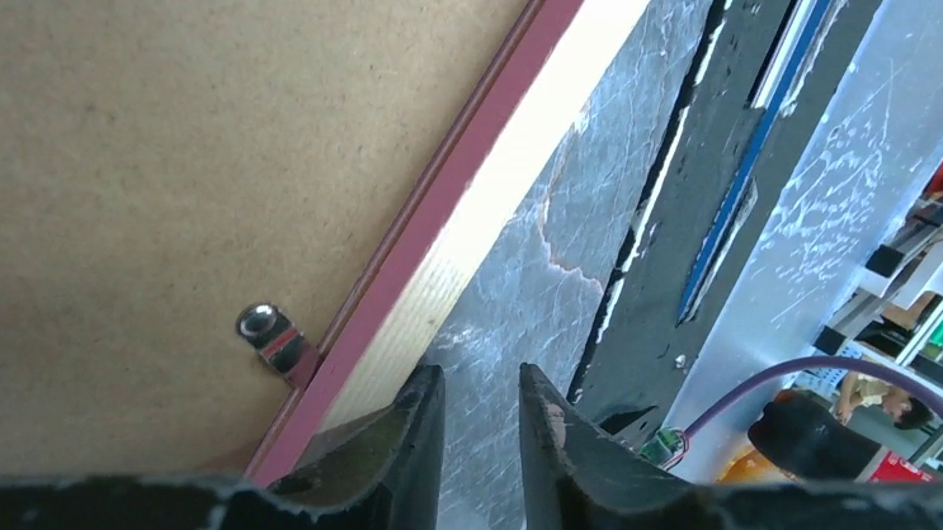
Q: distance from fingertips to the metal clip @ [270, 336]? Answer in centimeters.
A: 6.0
